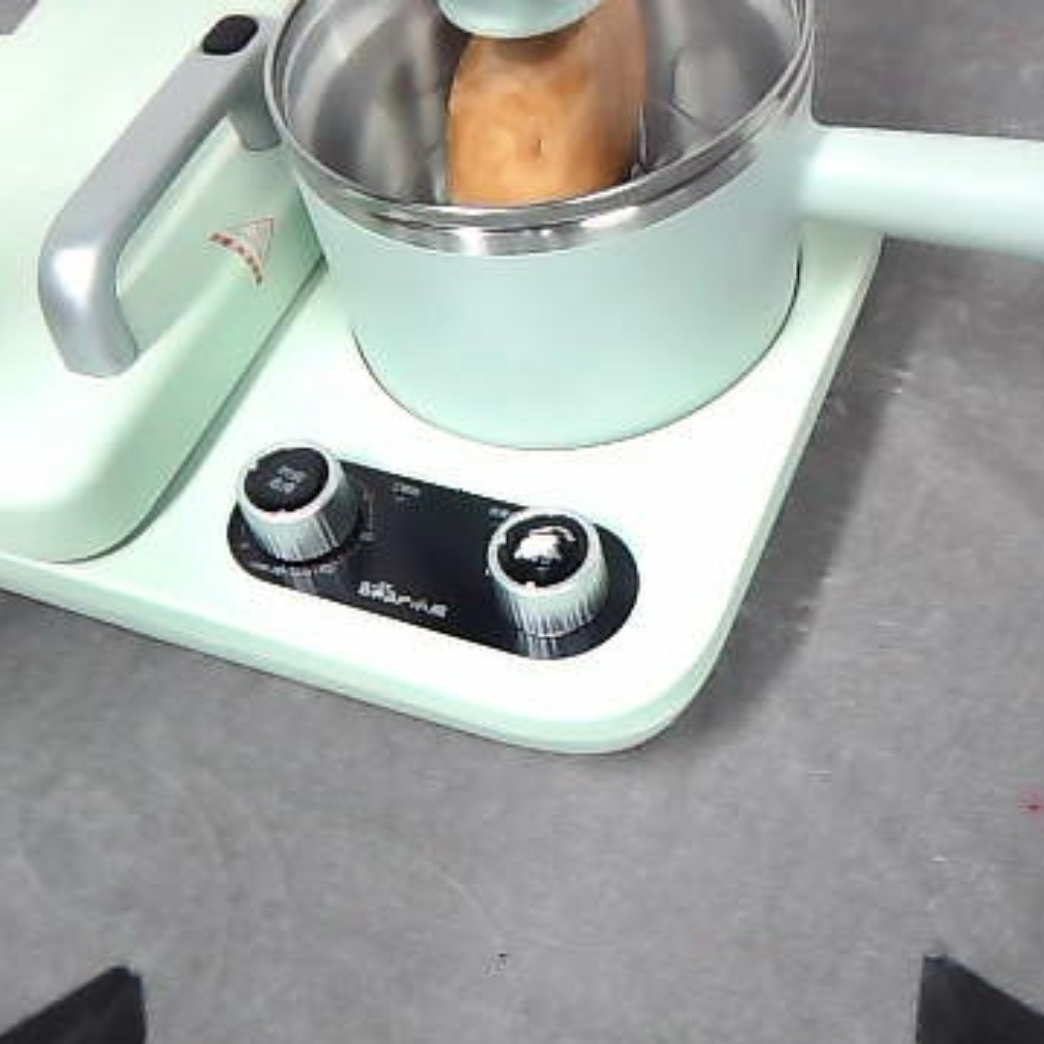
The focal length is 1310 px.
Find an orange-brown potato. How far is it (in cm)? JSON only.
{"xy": [542, 109], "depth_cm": 37.9}
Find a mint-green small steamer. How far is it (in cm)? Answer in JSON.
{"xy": [574, 321], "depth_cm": 37.0}
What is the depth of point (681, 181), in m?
0.341
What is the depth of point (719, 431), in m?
0.411
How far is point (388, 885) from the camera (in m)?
0.409
